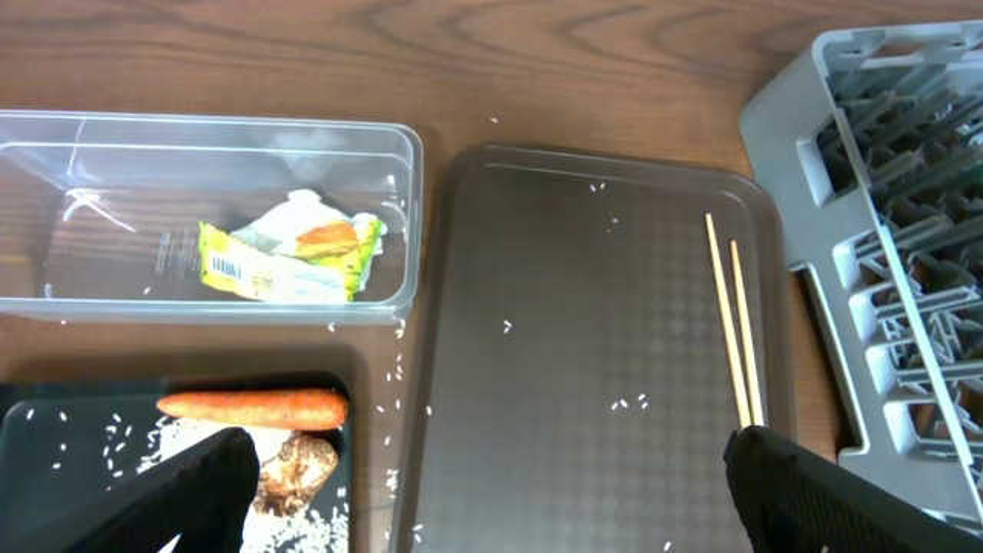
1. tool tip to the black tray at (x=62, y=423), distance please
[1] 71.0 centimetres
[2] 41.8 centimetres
[2] 41.8 centimetres
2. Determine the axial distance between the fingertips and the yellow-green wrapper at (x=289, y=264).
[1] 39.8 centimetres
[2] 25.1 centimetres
[2] 25.1 centimetres
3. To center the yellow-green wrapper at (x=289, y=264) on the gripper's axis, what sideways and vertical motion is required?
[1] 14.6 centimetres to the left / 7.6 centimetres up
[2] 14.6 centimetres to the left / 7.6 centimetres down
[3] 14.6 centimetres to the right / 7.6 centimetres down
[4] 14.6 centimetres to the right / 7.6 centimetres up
[2] 14.6 centimetres to the left / 7.6 centimetres down
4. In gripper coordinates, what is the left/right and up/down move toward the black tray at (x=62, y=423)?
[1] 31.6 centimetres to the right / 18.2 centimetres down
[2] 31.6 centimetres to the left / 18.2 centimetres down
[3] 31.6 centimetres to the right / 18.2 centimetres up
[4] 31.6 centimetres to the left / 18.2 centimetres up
[2] 31.6 centimetres to the left / 18.2 centimetres down
